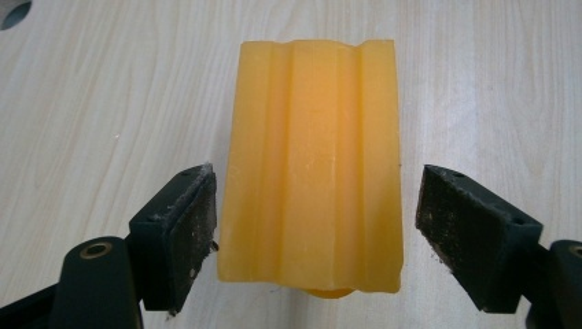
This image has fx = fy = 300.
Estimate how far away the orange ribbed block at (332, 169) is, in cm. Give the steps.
True size: about 6.9 cm
Opposite edges: (228, 169), (400, 169)
Apparent size = 400 - 228 = 172 px
Distance = focal length * true size / apparent size = 300 * 6.9 / 172 = 12.0 cm
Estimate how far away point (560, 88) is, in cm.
20.7
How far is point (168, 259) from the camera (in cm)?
6.7
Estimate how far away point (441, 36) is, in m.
0.227
